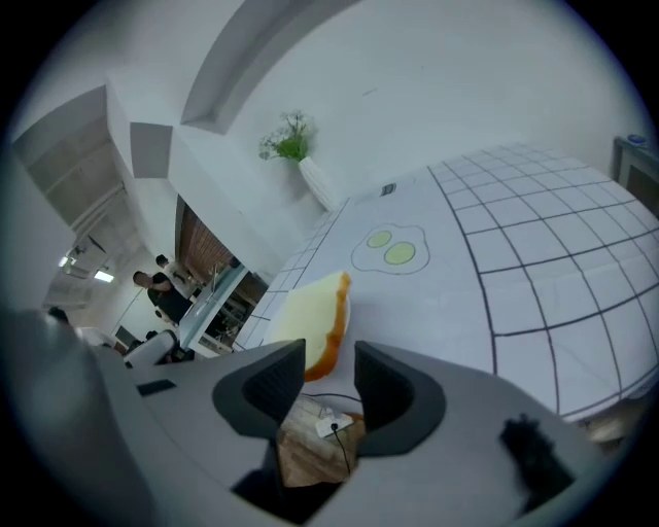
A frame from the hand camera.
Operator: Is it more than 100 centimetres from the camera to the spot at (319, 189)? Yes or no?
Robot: No.
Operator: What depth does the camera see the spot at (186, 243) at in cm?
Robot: That's 164.4 centimetres.
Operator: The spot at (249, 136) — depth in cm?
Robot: 52.2 centimetres.
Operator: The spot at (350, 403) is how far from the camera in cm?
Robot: Its depth is about 11.6 centimetres.
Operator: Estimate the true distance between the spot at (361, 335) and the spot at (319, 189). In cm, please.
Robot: The distance is about 52.4 centimetres.
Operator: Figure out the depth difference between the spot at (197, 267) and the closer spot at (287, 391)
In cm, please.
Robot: I'd say 203.7 centimetres.
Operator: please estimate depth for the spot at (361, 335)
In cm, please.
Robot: 16.5 centimetres.
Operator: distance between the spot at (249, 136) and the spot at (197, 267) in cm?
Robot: Approximately 253.3 centimetres.
